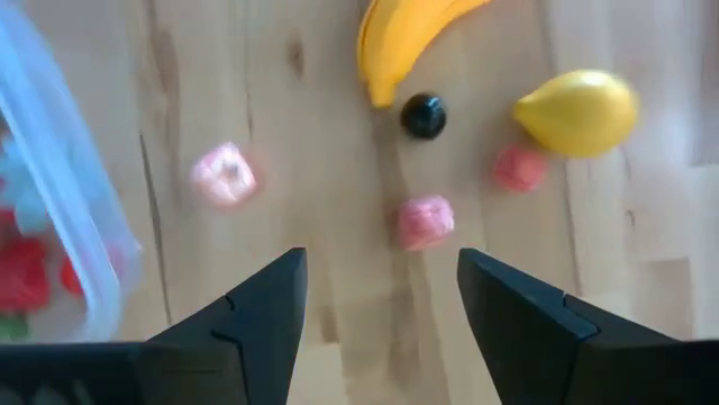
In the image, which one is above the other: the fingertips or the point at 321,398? The fingertips.
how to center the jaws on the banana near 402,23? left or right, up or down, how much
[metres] 0.01 m right, then 0.07 m up.
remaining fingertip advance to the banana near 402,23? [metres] 0.09 m.
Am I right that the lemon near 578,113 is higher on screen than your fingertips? Yes.
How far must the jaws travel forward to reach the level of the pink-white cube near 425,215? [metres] 0.07 m.
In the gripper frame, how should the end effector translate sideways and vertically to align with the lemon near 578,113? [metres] 0.09 m right, then 0.03 m up.
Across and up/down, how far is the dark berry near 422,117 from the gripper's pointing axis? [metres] 0.02 m right, then 0.03 m up.
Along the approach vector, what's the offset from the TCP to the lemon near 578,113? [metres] 0.08 m.
